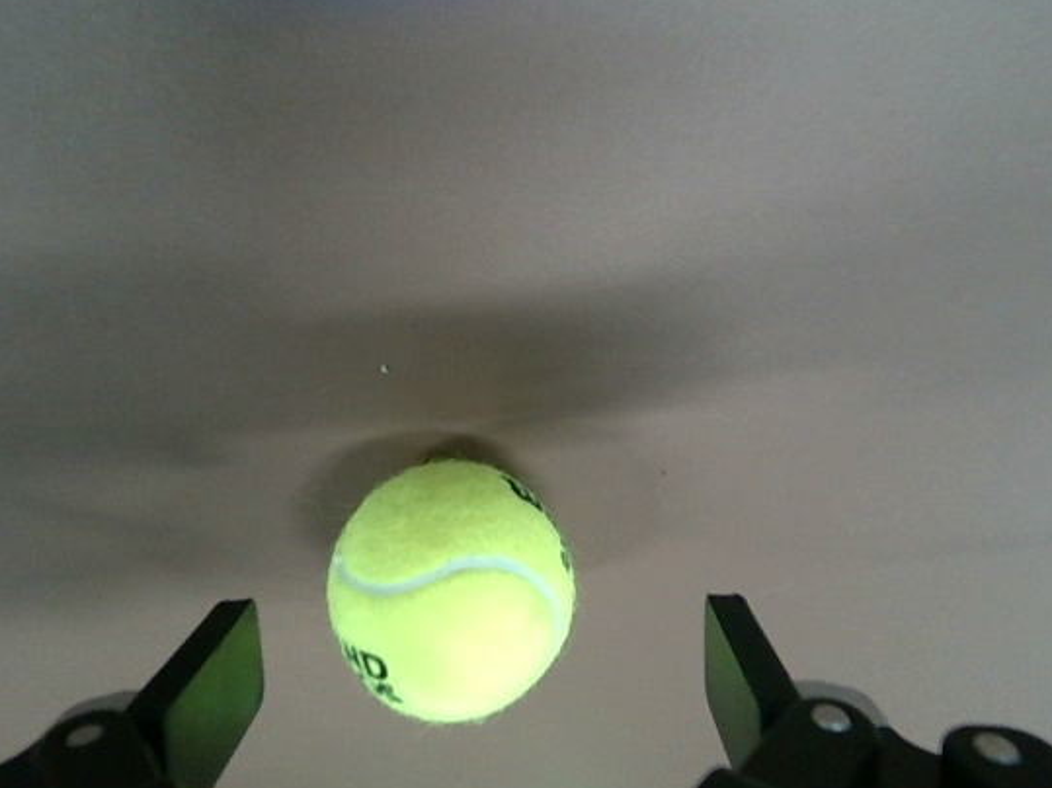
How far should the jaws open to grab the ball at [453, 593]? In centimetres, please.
6.2

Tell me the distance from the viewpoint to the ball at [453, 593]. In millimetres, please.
180

